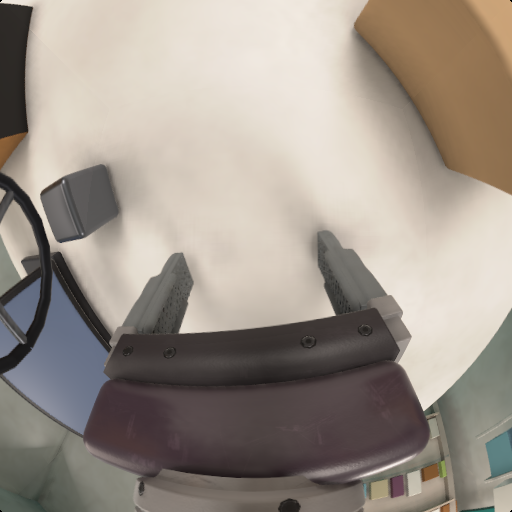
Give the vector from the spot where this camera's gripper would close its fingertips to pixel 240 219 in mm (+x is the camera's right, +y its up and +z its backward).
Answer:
(-8, 28, 0)

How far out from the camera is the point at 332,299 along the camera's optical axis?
117 millimetres

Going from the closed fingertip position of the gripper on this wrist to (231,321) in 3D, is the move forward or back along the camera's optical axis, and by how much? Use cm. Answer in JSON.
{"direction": "forward", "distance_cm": 5.7}

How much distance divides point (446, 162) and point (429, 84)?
0.200ft

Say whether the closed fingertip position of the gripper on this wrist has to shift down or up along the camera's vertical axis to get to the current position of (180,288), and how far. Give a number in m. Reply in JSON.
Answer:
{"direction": "down", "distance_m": 0.019}

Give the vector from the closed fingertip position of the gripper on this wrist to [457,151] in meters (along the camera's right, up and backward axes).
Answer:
(0.125, 0.065, 0.074)

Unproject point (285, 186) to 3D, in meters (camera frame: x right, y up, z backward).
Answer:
(0.019, 0.046, -0.137)

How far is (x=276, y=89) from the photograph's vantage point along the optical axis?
105 millimetres

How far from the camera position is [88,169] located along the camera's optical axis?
0.400 feet

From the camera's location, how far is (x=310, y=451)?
0.031m

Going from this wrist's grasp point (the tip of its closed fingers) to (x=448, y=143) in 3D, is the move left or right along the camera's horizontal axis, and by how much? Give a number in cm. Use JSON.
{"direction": "right", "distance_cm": 12.3}

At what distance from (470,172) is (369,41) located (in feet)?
0.329

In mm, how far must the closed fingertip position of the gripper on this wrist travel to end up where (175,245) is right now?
68

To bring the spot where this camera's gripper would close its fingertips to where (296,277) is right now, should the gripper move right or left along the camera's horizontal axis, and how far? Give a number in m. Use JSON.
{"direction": "right", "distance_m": 0.036}

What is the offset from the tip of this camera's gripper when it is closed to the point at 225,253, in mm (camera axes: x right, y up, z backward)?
(-21, 4, -17)

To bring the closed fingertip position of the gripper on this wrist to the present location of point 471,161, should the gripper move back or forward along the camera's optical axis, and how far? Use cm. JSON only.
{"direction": "back", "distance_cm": 8.2}

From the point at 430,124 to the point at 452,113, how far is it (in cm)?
3.0

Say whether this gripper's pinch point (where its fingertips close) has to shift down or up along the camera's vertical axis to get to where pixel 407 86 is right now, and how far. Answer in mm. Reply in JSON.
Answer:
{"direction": "up", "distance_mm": 106}

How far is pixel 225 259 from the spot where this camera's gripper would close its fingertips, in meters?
0.029

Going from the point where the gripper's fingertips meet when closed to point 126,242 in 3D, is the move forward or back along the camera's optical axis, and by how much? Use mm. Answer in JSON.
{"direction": "forward", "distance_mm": 26}
